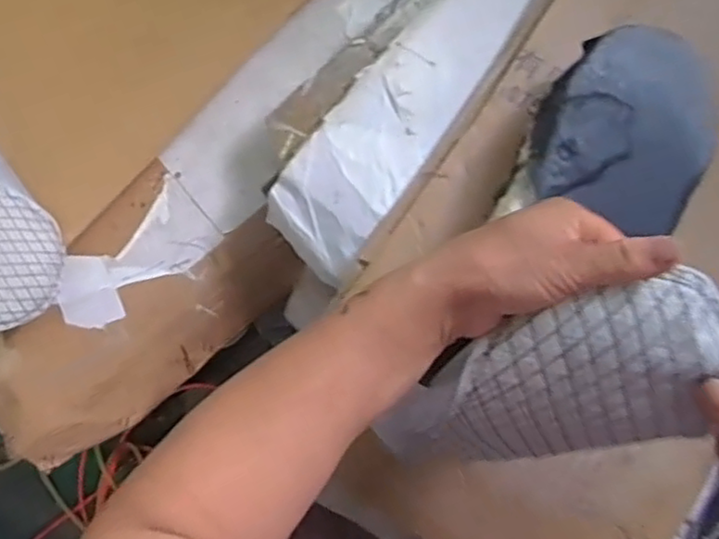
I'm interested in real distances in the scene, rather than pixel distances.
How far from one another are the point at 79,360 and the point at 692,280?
635mm

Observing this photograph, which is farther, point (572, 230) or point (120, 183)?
point (120, 183)

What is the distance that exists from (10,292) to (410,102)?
46.8cm

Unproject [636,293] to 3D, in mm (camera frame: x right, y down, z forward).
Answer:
(141, 12, 356)

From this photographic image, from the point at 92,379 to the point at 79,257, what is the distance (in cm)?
14.0

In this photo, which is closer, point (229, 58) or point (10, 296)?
point (10, 296)

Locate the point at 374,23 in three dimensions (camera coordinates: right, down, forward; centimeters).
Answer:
(1.7, -28.4, 78.5)

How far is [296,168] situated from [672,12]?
1.461ft

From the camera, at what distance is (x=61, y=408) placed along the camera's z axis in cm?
74.5

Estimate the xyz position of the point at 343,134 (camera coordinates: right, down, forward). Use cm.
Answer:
(-1.8, -14.4, 72.4)

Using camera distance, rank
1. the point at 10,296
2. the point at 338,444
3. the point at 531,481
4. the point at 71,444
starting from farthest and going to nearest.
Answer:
the point at 71,444 → the point at 10,296 → the point at 531,481 → the point at 338,444

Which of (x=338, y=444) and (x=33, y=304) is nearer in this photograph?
(x=338, y=444)

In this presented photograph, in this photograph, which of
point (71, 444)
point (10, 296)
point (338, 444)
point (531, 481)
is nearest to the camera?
point (338, 444)

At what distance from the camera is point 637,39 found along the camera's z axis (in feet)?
2.096

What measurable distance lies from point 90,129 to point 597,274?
0.639 meters

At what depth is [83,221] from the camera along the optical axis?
2.553 feet

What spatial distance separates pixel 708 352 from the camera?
0.362 metres

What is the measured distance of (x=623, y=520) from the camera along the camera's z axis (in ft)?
2.083

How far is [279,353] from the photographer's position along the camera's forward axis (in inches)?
13.91

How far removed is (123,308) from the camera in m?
0.765

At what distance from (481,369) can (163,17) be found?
613mm

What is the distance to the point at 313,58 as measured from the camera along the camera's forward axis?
0.833 m

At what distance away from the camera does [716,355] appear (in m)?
0.363
